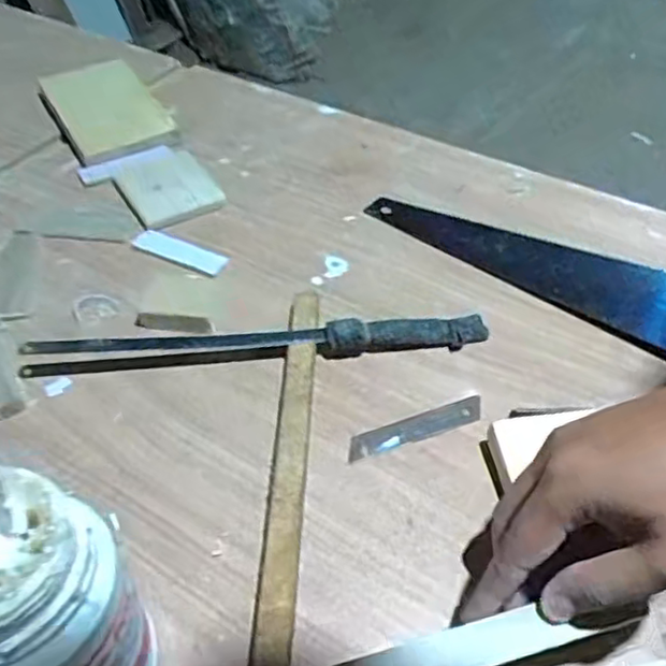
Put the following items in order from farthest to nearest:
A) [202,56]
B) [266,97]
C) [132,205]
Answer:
1. [202,56]
2. [266,97]
3. [132,205]

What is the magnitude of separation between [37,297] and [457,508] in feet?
1.086

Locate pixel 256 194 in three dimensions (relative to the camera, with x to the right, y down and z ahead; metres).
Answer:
(-0.066, -0.118, 0.600)

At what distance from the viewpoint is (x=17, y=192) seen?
1.978ft

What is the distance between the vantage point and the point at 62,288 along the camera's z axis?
1.692ft

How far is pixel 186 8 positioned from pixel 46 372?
1.884 meters

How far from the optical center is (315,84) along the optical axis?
88.96 inches

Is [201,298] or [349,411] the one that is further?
[201,298]

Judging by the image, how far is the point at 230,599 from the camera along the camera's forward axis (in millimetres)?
360

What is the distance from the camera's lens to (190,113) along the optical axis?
0.679m

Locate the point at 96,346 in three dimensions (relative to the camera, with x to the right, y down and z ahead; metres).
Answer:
(-0.152, 0.009, 0.452)

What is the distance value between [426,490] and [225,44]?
2024 millimetres

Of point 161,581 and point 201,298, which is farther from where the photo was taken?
point 201,298

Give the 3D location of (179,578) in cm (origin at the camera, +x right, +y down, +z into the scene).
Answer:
(-8.0, 12.8, 36.7)

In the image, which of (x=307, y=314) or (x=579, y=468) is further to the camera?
(x=307, y=314)

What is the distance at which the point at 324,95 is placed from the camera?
222.8 centimetres

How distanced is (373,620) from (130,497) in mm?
152

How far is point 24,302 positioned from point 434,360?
0.968 feet

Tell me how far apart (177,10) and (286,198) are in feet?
5.646

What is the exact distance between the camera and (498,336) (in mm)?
489

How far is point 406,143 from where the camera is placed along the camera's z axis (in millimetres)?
655

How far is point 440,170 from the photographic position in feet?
2.047

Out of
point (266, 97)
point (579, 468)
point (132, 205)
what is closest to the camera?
point (579, 468)
